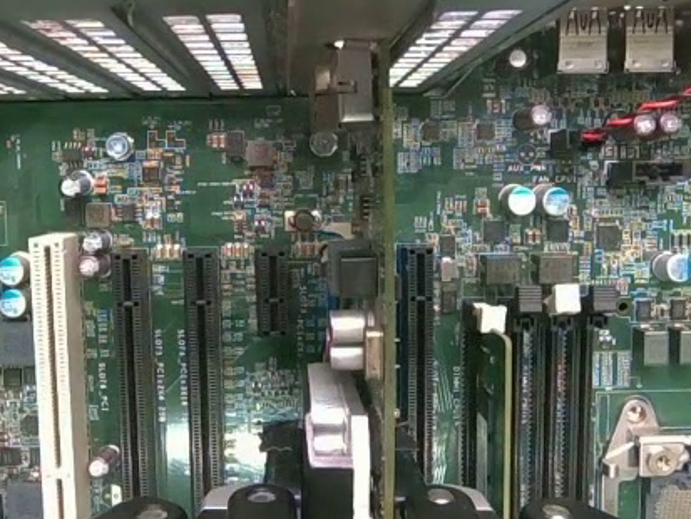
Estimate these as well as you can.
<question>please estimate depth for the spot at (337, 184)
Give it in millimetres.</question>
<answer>190</answer>
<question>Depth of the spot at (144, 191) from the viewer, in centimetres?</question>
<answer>18.6</answer>
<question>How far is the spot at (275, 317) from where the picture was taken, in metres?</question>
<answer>0.191</answer>
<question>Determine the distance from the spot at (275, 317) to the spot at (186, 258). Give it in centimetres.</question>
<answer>3.1</answer>
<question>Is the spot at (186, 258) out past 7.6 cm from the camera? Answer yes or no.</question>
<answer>Yes</answer>
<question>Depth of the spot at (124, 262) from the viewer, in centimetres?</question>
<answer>18.5</answer>
